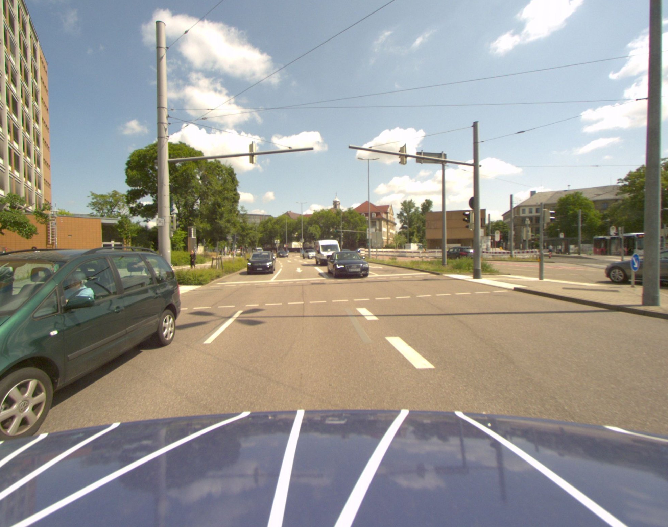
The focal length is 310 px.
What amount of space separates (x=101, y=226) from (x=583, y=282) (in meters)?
39.4

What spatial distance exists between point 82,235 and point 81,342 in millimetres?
35085

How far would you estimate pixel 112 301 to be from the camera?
148 inches

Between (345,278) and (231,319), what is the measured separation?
10.5 metres

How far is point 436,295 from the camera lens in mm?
11278

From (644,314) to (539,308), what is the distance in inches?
74.1

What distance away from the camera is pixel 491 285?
1338 cm

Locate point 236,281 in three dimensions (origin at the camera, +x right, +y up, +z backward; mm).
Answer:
(-5832, -1020, -17592)

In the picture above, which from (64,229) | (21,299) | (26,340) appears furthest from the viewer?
(64,229)

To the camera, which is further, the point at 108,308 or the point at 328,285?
the point at 328,285

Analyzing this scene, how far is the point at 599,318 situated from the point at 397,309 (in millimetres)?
4349

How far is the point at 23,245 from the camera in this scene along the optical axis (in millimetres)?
25923

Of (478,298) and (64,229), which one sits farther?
(64,229)

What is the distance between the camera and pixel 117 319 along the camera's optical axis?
147 inches

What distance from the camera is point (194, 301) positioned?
35.8ft

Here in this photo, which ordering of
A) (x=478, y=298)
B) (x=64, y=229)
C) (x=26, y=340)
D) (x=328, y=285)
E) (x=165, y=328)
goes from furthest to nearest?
(x=64, y=229)
(x=328, y=285)
(x=478, y=298)
(x=165, y=328)
(x=26, y=340)

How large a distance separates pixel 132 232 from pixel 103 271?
93.6ft

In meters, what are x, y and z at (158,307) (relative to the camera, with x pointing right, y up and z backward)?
(-2.98, -0.73, -4.89)

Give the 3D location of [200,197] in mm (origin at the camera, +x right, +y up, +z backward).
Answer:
(-24637, 12129, -53624)

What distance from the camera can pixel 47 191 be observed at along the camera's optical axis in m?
50.1

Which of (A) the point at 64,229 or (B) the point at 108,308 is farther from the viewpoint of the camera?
(A) the point at 64,229

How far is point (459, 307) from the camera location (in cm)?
904

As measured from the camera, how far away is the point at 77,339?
10.0 ft
